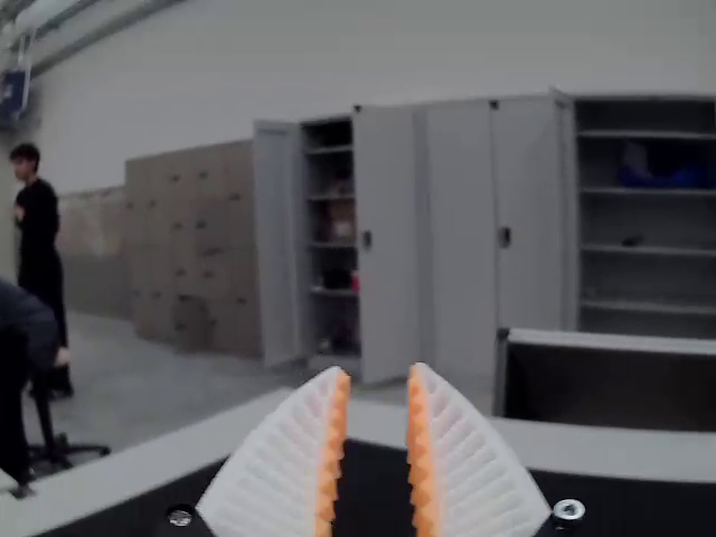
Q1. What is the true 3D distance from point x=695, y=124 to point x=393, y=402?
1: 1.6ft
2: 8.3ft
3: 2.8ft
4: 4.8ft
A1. 2: 8.3ft

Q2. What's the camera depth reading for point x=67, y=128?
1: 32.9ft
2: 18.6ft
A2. 2: 18.6ft

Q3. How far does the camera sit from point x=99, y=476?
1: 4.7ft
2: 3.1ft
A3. 2: 3.1ft

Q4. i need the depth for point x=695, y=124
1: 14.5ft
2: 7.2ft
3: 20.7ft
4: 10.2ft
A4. 4: 10.2ft

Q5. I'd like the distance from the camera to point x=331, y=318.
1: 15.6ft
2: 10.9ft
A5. 1: 15.6ft

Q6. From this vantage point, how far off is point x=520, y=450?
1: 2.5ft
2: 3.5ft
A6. 2: 3.5ft

